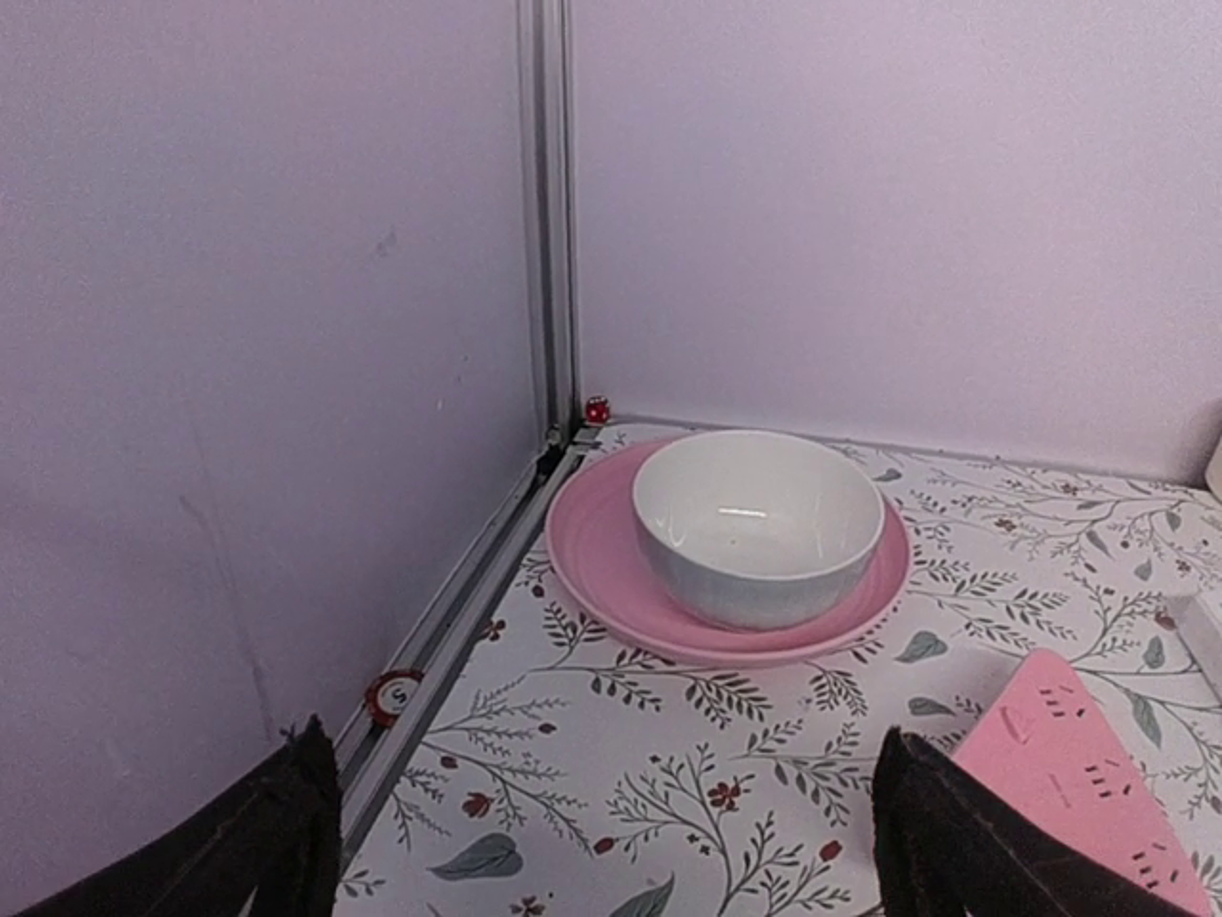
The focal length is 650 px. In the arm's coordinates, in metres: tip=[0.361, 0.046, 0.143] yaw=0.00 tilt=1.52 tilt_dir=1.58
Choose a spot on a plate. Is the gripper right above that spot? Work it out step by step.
Plate: at (600, 564)
Where the gripper would land: below the image
Offset right in the image: about -0.007 m
Offset up in the image: about 0.203 m
Image right, in the arm's axes = (cos(yaw), sin(yaw)) = (cos(0.00), sin(0.00)) = (1.000, 0.000)
Image up, in the arm's axes = (-sin(yaw), cos(yaw)) = (0.000, 1.000)
Move = offset right * image right + offset up * image up = -0.007 * (1.000, 0.000) + 0.203 * (0.000, 1.000) = (-0.007, 0.203) m
New position = tip + move = (0.361, 0.046) + (-0.007, 0.203) = (0.354, 0.249) m
Distance to move = sqrt((-0.007)^2 + 0.203^2) = 0.203 m
Lined up (within 0.02 m)? 0.203 >= 0.02, so no
